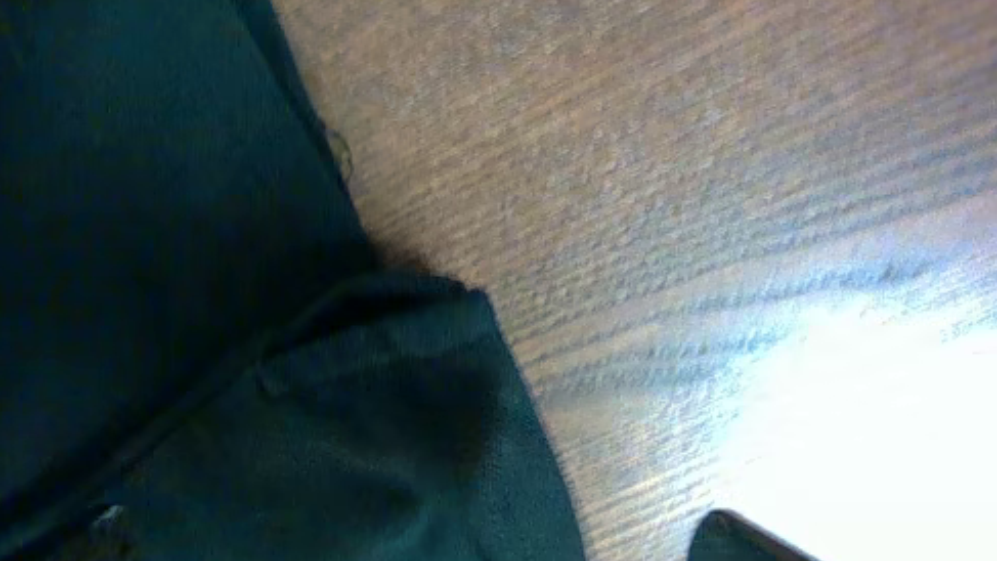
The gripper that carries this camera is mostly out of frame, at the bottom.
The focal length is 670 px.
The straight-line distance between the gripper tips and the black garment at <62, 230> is 12.3cm.
